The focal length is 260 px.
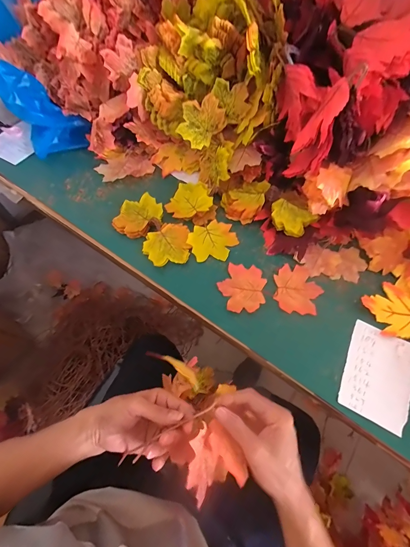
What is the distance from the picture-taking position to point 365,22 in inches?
15.56

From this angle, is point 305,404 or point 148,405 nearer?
point 148,405

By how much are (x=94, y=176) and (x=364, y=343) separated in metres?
0.603

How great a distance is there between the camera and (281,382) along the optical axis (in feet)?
3.293

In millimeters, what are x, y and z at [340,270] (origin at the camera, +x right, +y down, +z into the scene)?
(244, -5, 472)

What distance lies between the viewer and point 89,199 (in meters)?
0.550

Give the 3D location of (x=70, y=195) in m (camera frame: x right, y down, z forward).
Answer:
(-0.280, -0.163, 0.547)

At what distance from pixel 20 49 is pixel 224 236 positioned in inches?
25.14

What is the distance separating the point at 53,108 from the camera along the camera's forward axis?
55.6cm

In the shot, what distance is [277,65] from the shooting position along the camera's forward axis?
44.1cm

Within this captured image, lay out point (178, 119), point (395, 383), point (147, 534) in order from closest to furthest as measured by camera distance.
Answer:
point (147, 534) → point (395, 383) → point (178, 119)

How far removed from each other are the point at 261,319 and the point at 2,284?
105.9 centimetres

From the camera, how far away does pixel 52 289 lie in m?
1.125

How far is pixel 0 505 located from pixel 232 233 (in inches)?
19.83

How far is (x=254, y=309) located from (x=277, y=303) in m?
0.041

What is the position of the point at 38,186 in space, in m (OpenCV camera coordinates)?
(-0.366, -0.192, 0.574)

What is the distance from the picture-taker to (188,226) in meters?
0.501

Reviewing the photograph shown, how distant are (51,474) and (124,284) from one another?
86.7 centimetres

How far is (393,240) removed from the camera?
459 mm

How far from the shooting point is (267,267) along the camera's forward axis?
1.551 ft

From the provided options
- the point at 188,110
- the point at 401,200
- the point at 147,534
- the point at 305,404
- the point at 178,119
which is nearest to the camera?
the point at 147,534

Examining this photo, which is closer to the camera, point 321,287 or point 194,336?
point 321,287

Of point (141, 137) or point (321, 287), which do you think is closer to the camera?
point (321, 287)
